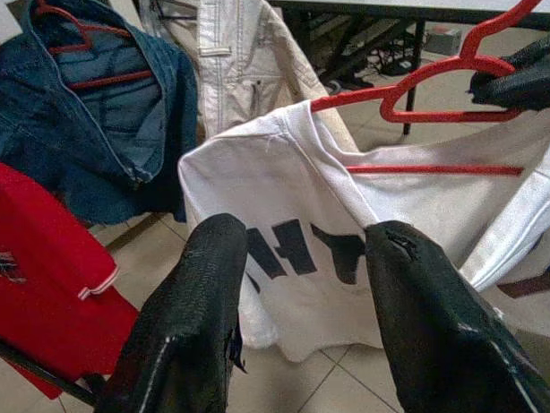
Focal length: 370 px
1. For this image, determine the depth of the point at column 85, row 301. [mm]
~562 mm
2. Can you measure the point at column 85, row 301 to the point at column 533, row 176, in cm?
~59.0 cm
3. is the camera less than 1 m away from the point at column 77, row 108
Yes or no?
yes
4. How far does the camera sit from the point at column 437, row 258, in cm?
~7.5 cm
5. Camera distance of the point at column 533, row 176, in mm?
~232 mm
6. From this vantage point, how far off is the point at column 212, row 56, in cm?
~56.3 cm
